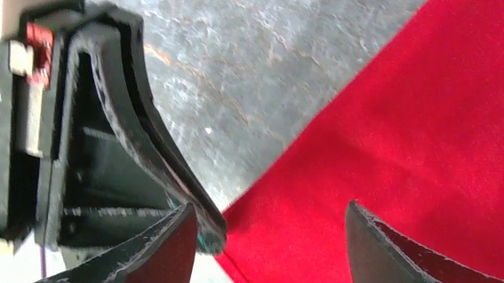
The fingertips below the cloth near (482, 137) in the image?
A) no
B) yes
B

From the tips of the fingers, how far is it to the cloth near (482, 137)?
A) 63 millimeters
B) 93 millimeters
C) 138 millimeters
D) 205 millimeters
B

